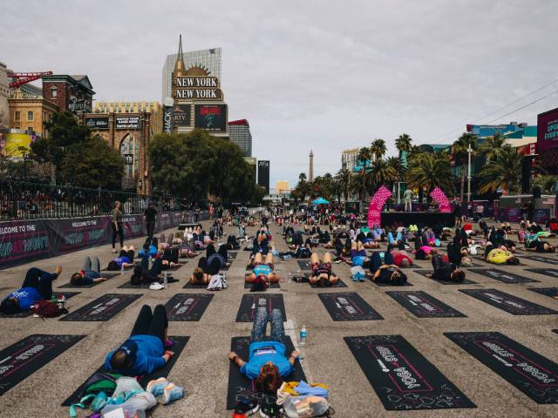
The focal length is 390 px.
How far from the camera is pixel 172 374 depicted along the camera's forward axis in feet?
19.3

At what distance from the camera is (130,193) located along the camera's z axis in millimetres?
27595

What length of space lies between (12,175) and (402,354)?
54.5 meters

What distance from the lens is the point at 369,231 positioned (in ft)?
84.2

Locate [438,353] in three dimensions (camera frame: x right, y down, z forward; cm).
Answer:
(276, 251, 680)

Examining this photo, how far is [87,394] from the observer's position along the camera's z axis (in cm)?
496

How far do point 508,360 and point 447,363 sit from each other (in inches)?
42.3

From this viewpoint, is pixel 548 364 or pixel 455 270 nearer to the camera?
pixel 548 364

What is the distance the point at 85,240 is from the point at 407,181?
4980cm

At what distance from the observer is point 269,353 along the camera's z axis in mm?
5710

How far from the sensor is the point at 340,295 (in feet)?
36.3

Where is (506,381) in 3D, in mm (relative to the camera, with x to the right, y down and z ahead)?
(3333, 2534, 5801)

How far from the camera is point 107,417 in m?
4.23

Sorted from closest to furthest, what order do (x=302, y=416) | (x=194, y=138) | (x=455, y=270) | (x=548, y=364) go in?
1. (x=302, y=416)
2. (x=548, y=364)
3. (x=455, y=270)
4. (x=194, y=138)

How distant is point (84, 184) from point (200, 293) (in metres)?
51.6

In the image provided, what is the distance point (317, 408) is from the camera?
4.74 metres

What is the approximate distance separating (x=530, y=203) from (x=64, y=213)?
3964 centimetres

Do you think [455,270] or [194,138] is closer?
[455,270]

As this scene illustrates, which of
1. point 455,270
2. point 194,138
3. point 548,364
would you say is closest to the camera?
point 548,364

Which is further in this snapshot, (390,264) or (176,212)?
(176,212)

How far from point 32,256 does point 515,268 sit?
776 inches

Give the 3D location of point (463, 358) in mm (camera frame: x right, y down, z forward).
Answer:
(3101, 2520, 6649)

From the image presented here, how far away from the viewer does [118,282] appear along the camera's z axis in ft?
41.3
